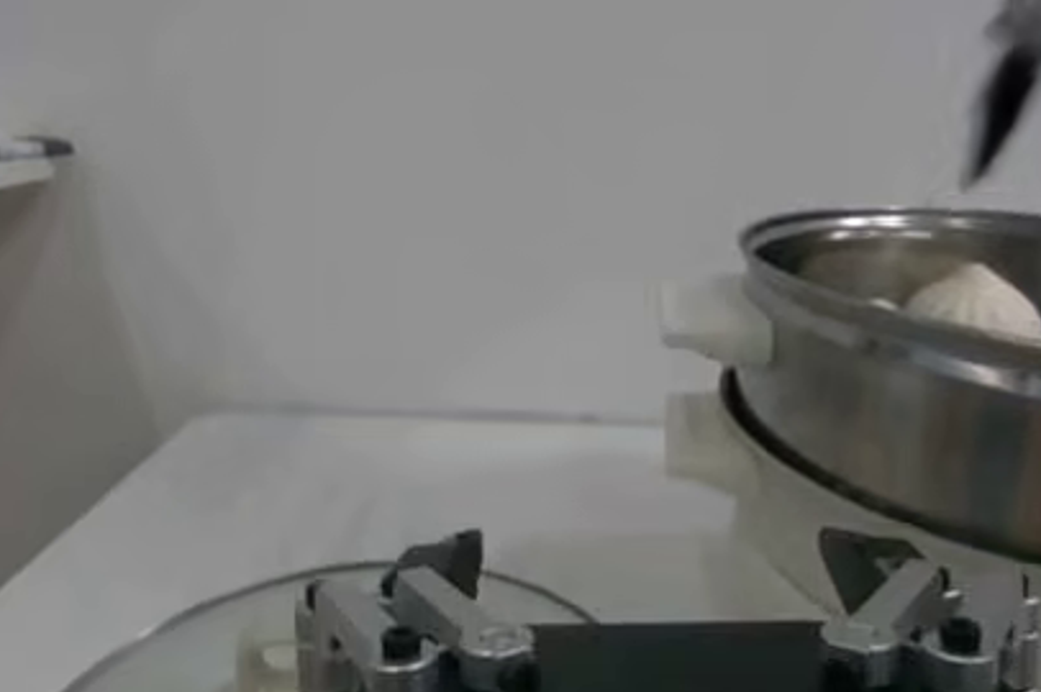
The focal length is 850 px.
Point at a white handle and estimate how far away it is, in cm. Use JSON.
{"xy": [714, 324], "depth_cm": 35.5}
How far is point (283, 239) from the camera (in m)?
0.68
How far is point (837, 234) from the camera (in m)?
0.47
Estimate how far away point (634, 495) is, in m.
0.61
